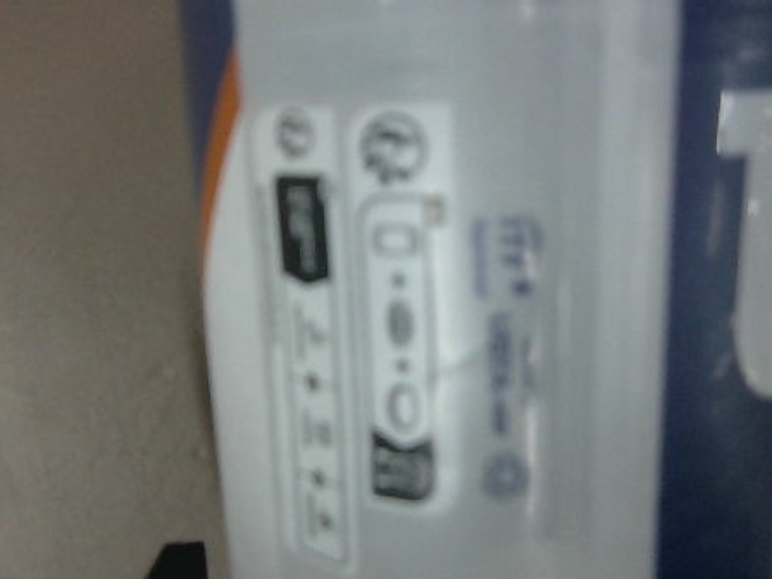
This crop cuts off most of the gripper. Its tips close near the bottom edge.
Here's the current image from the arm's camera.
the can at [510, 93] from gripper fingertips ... 12.0 centimetres
